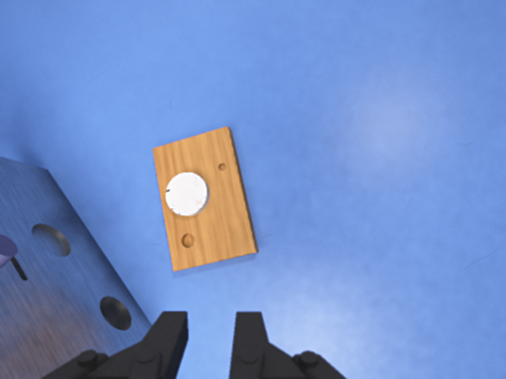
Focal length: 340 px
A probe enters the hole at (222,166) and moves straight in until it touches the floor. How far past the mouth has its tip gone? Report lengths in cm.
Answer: 0.3
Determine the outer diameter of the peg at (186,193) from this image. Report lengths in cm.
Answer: 3.5
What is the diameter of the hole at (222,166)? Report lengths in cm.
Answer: 0.6
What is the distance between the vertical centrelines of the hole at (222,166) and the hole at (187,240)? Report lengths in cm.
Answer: 6.6
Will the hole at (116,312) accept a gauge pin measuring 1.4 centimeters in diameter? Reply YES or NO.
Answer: YES
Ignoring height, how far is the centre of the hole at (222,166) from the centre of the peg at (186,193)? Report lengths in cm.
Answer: 3.6
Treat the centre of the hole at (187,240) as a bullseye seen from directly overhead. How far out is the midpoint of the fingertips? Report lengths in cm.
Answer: 7.7
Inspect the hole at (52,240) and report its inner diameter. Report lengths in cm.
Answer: 3.3
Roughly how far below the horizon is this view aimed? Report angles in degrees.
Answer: 75
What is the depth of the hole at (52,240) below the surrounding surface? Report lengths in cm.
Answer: 0.5
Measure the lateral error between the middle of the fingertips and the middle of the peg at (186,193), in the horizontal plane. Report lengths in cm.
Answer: 9.8
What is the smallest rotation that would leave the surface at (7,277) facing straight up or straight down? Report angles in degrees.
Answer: 90
